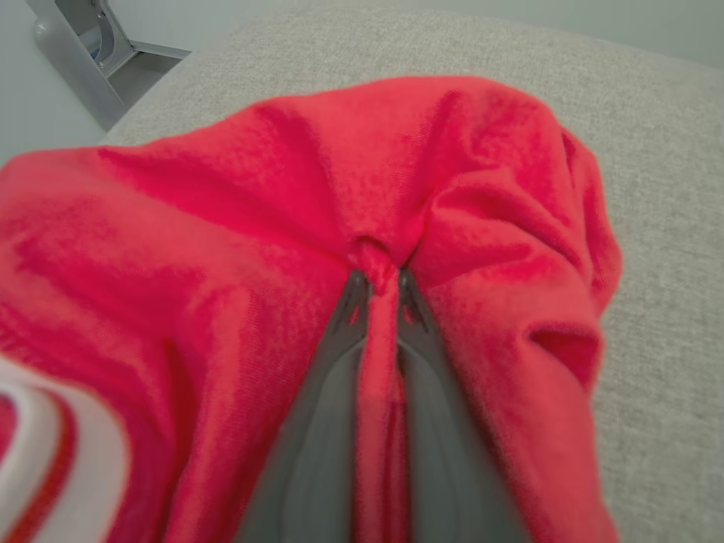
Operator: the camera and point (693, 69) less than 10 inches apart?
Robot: Yes.
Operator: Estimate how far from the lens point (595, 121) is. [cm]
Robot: 14.3 centimetres.
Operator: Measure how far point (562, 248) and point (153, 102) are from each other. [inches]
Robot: 7.4 inches.
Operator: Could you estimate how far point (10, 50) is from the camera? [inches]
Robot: 14.5 inches.
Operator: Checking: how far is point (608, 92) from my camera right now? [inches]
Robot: 6.0 inches.
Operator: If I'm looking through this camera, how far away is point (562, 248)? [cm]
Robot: 9.8 centimetres.
